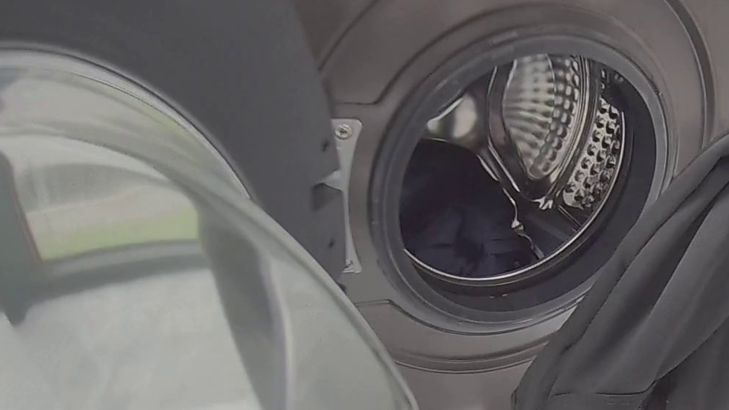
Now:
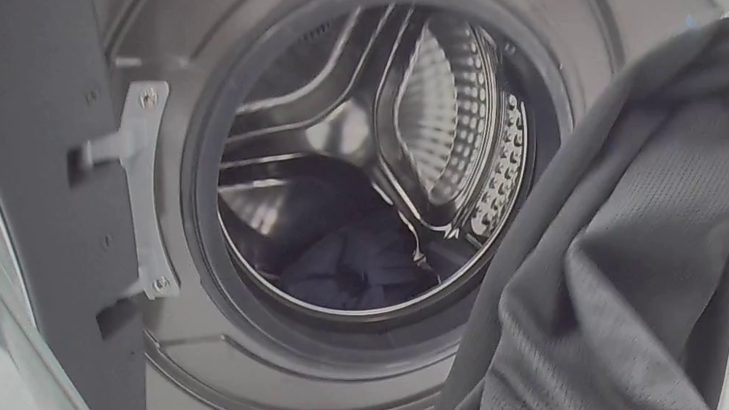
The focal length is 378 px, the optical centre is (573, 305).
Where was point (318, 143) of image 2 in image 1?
[434, 127]
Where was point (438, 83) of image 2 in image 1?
[534, 71]
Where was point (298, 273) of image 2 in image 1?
[425, 242]
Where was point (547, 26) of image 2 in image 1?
[649, 60]
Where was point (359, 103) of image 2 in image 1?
[471, 95]
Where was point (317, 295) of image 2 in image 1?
[442, 261]
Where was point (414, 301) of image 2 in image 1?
[523, 270]
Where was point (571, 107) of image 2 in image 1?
[666, 127]
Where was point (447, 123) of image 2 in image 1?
[541, 105]
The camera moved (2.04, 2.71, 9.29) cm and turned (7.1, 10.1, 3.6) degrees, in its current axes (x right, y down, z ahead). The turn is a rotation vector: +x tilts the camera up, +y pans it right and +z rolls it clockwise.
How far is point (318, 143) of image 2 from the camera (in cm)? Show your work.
Same point in image 1: (434, 127)
Lens distortion: too large to triangulate
Depth by eye ≈ 41.1 cm
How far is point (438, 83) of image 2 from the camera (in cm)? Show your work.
Same point in image 1: (534, 71)
Lens distortion: too large to triangulate
Depth by eye ≈ 49.0 cm
